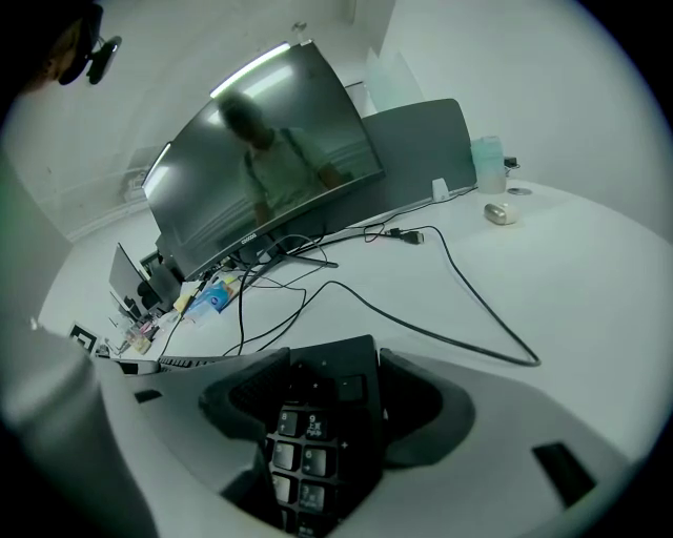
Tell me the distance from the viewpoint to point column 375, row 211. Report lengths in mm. That's 387mm.
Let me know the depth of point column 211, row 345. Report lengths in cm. I'd say 24cm.
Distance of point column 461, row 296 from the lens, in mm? About 129mm from the camera.
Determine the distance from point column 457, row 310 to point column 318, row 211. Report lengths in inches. That's roughly 15in.
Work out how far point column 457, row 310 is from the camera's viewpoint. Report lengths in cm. Roughly 12cm.
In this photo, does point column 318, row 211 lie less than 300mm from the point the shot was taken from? No
